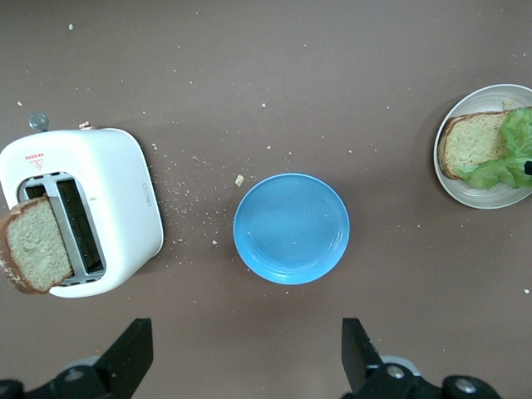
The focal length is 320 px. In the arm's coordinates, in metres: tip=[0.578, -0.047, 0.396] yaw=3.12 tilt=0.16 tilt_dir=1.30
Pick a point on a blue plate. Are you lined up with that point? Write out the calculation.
Blue plate: at (291, 228)
Spot straight below the gripper: (271, 185)
Offset right in the picture ≈ 0.033 m
Offset up in the picture ≈ -0.077 m
Picture right, in the arm's axes = (cos(yaw), sin(yaw)) = (cos(3.12), sin(3.12)) = (-1.000, 0.022)
Picture up, in the arm's axes = (-sin(yaw), cos(yaw)) = (-0.022, -1.000)
Move = offset right × picture right + offset up × picture up = 0.033 × (-1.000, 0.022) + (-0.077) × (-0.022, -1.000) = (-0.031, 0.078) m
Goal = tip + move = (0.578, -0.047) + (-0.031, 0.078) = (0.547, 0.031) m
Distance to move = √((-0.031)² + 0.078²) = 0.084 m
Lined up (within 0.02 m)? 0.084 ≥ 0.02, so no
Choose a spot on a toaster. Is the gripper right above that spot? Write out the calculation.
Toaster: at (91, 172)
Spot straight below the gripper: (271, 185)
Offset right in the picture ≈ -0.219 m
Offset up in the picture ≈ 0.046 m
Picture right, in the arm's axes = (cos(yaw), sin(yaw)) = (cos(3.12), sin(3.12)) = (-1.000, 0.022)
Picture up, in the arm's axes = (-sin(yaw), cos(yaw)) = (-0.022, -1.000)
Move = offset right × picture right + offset up × picture up = -0.219 × (-1.000, 0.022) + 0.046 × (-0.022, -1.000) = (0.218, -0.051) m
Goal = tip + move = (0.578, -0.047) + (0.218, -0.051) = (0.796, -0.098) m
Distance to move = √(0.218² + (-0.051)²) = 0.224 m
Lined up (within 0.02 m)? 0.224 ≥ 0.02, so no
